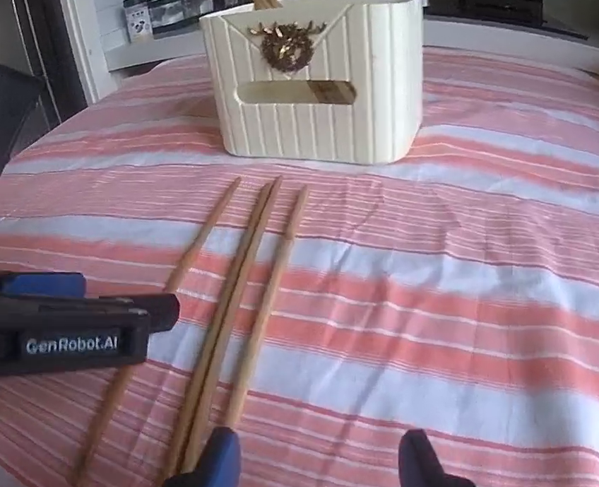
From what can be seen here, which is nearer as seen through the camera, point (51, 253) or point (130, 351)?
point (130, 351)

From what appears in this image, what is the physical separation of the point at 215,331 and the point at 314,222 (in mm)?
99

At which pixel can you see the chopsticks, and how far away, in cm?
(234,286), 22.2 cm

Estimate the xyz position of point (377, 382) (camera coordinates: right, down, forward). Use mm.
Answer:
(32, 56, 167)

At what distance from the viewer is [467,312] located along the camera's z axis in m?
0.193

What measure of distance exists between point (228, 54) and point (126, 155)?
0.534ft

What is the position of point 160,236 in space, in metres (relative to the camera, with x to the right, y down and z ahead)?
(-0.090, -0.007, 0.275)

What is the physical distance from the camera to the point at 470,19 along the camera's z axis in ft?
2.254

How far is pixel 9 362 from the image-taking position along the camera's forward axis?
102mm

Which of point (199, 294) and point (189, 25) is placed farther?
point (189, 25)

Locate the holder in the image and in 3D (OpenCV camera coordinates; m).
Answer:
[317, 81], at (0.012, -0.117, 0.296)

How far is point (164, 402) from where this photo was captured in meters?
0.169

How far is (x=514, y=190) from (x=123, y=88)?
2.122 ft

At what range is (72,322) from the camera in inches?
4.78

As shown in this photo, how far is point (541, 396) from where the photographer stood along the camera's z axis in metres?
0.148

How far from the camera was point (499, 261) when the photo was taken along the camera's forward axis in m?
0.219

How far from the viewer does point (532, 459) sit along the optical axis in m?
0.127

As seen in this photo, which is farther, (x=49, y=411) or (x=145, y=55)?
(x=145, y=55)

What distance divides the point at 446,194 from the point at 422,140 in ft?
0.288
